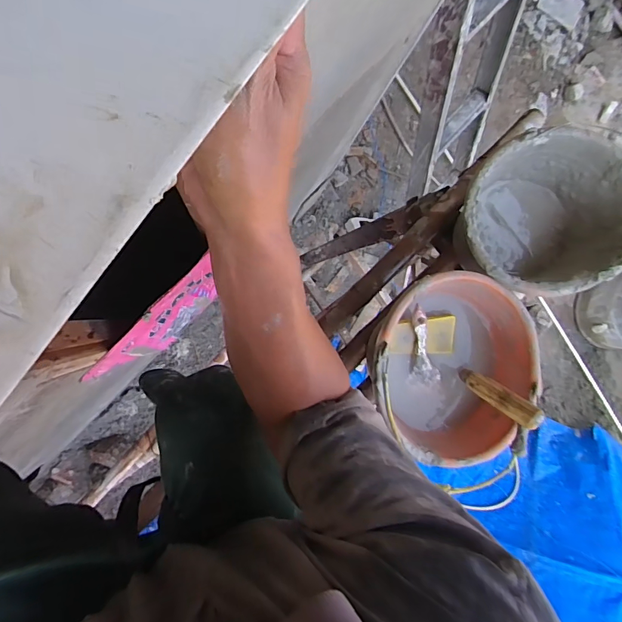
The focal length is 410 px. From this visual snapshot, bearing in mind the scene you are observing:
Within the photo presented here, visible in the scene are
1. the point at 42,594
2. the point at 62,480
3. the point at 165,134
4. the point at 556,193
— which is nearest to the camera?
the point at 165,134

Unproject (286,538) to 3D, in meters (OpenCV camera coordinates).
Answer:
(-0.017, 0.155, 0.277)

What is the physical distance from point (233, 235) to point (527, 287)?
53.1cm

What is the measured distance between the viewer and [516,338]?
0.631 metres

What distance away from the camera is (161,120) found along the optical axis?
0.131m

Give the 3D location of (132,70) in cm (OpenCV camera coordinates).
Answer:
(-5.8, -7.8, 13.2)

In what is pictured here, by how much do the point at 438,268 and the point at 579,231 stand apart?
0.246 meters

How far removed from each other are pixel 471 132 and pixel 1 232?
1722 millimetres

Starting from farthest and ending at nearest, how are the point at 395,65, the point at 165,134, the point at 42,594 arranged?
the point at 395,65
the point at 42,594
the point at 165,134

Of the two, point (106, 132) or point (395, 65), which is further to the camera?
point (395, 65)

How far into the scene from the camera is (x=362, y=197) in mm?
2514

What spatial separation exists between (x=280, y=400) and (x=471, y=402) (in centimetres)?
47.0

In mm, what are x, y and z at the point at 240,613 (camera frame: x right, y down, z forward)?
(-41, 177, 237)

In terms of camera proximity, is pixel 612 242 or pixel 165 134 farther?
pixel 612 242

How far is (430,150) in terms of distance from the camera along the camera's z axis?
4.406ft

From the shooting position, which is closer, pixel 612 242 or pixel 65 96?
pixel 65 96

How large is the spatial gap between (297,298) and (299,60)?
0.134m

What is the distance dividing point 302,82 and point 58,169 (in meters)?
0.118

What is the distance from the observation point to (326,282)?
2.490 m

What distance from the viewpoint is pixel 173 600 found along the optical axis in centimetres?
30.9

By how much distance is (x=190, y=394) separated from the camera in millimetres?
397

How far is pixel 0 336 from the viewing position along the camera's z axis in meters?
0.126

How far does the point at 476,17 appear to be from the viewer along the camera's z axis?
104.3 centimetres
